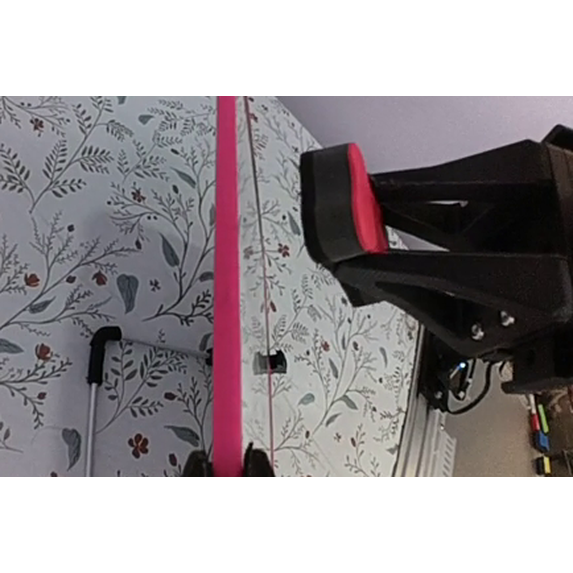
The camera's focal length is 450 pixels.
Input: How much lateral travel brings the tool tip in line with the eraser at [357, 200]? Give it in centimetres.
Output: right by 3.8 centimeters
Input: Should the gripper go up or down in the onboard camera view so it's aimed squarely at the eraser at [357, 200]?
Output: up
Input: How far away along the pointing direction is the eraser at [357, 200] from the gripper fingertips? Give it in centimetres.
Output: 6.0 centimeters
